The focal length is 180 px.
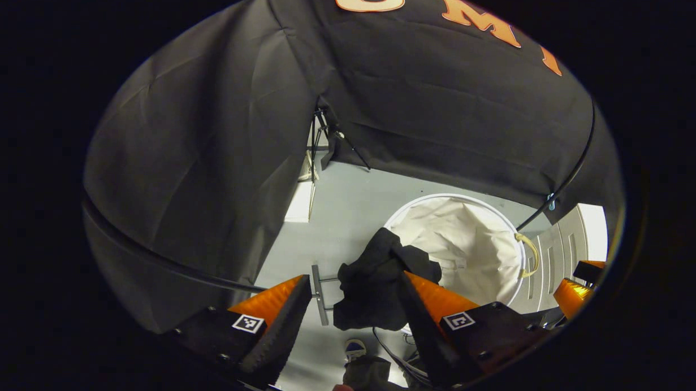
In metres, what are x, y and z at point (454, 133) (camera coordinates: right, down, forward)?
(0.457, -0.309, 0.641)

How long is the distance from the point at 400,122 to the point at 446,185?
430 millimetres

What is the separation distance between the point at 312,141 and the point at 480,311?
2.689ft

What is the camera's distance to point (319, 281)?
55.9 centimetres

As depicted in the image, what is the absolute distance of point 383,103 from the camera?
0.644m

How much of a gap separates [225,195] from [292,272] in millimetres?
406

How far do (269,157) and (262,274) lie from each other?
1.777ft

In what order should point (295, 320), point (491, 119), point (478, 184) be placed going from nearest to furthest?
point (295, 320)
point (491, 119)
point (478, 184)

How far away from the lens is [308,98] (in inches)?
26.45

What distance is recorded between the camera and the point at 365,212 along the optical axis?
0.728 m

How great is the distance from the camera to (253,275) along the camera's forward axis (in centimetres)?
64.4

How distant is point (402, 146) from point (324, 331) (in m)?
0.900

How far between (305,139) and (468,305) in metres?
0.812

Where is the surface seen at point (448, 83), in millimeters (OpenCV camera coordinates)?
(382, -490, 485)

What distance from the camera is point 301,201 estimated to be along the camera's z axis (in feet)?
2.526

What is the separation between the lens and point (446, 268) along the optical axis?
477mm

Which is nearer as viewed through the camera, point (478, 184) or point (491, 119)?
point (491, 119)

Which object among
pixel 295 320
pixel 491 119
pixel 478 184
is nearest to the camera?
pixel 295 320

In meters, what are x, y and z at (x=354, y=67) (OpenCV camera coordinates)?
(0.022, -0.591, 0.559)

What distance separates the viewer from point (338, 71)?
599 mm

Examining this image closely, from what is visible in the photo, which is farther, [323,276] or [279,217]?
[279,217]

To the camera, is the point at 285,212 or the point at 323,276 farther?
the point at 285,212

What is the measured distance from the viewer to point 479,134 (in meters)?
0.595
